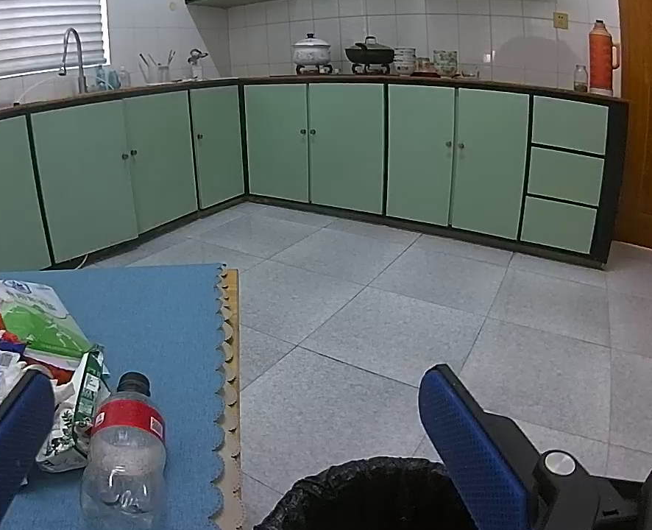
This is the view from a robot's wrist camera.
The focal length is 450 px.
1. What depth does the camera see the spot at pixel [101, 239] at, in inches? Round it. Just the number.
76
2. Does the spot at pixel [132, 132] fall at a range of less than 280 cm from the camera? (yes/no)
Yes.
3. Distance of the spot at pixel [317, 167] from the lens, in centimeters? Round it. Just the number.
250
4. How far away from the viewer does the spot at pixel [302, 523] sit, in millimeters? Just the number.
525
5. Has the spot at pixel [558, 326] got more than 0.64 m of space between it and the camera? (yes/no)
Yes.
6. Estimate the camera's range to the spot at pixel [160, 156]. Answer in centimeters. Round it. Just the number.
213
